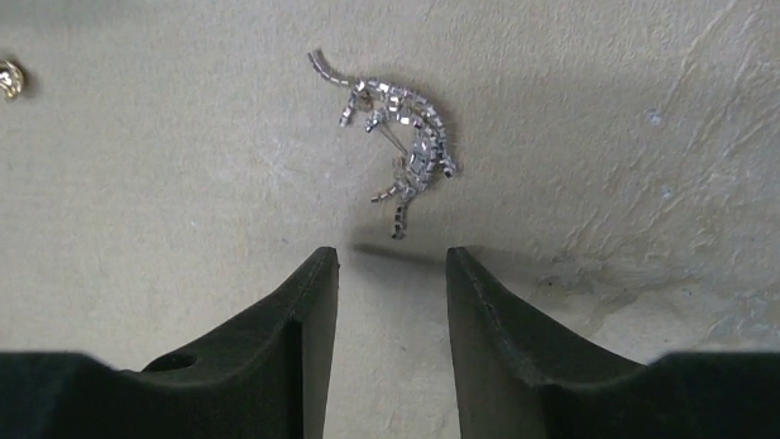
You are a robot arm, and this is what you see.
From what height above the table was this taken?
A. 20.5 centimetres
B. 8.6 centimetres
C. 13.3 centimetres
C.
